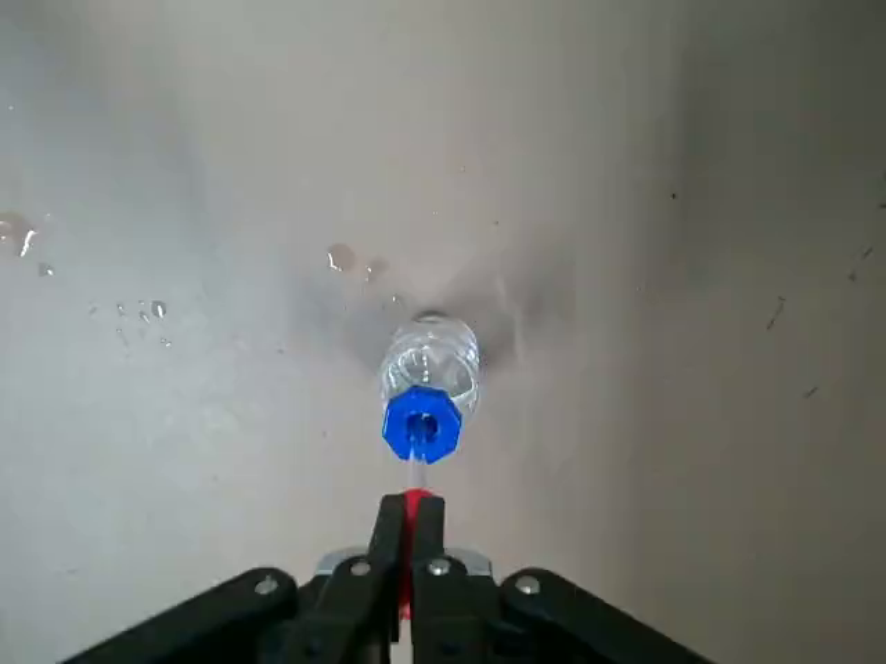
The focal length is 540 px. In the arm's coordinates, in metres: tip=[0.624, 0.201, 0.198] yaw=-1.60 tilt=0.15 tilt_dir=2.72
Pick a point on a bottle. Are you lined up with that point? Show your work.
Bottle: pixel (429, 374)
Spot straight below the gripper: (437, 408)
Offset right in the picture ≈ -0.005 m
Offset up in the picture ≈ 0.009 m
Picture right, in the arm's axes = (cos(yaw), sin(yaw)) = (cos(-1.60), sin(-1.60)) = (-0.029, -1.000)
Picture up, in the arm's axes = (-sin(yaw), cos(yaw)) = (1.000, -0.029)
Move = offset right × picture right + offset up × picture up = -0.005 × (-0.029, -1.000) + 0.009 × (1.000, -0.029) = (0.009, 0.005) m
New position = tip + move = (0.624, 0.201) + (0.009, 0.005) = (0.633, 0.206) m
Length of the move = √(0.009² + 0.005²) = 0.010 m
Lined up (within 0.02 m)? 0.010 < 0.02, so yes
